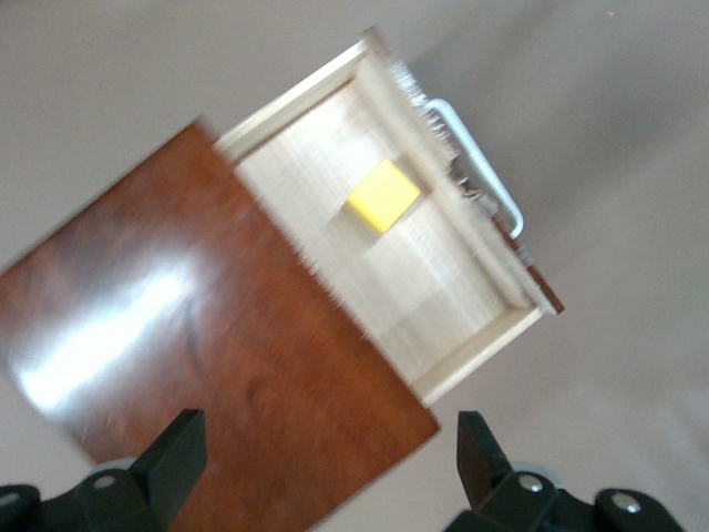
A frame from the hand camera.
What forward distance along the approach axis separates the fingertips from the pulled-out drawer @ (444, 299) in mm?
431 mm
You're trying to reach the yellow block @ (382, 196). Move left or right?
Right
how far left-right is the pulled-out drawer @ (444, 299) relative to the hand
Measure in mm.
Right by 130 mm
Approach-axis distance from fingertips to the yellow block @ (382, 196), please. Measure in mm.
356 mm
